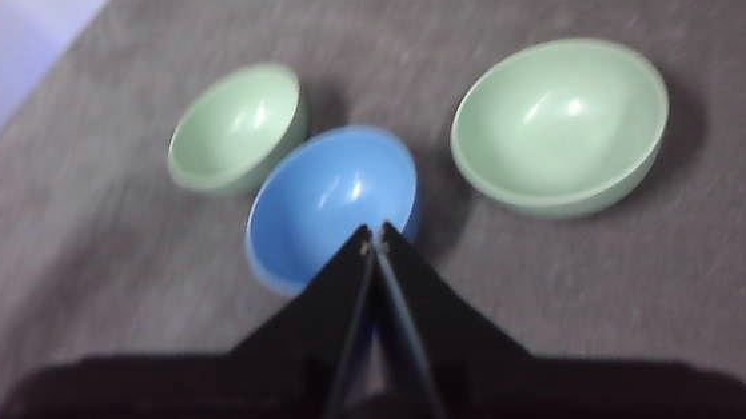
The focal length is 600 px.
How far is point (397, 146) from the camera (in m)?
0.438
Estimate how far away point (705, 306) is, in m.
0.335
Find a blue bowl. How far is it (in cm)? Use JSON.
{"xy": [348, 178], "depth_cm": 49.3}
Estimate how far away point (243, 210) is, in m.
0.547
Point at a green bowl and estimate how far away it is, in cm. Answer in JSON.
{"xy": [557, 132], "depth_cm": 43.4}
